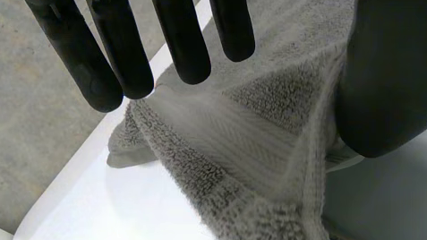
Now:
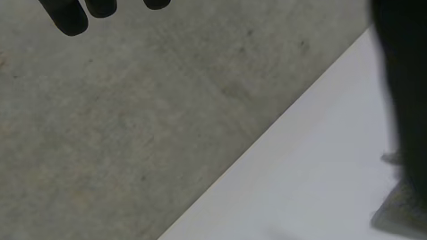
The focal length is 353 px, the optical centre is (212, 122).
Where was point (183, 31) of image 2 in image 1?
out of view
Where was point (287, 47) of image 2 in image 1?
out of view
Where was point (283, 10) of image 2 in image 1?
out of view
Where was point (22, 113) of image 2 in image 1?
out of view
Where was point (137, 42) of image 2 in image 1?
out of view
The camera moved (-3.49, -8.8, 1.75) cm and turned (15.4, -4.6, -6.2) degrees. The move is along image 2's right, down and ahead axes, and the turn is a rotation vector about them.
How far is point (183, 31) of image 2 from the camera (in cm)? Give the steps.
In image 1: out of view, so can't triangulate
Estimated depth ≈ 66.3 cm
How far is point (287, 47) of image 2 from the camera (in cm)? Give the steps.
In image 1: out of view, so can't triangulate
Estimated depth ≈ 72.8 cm
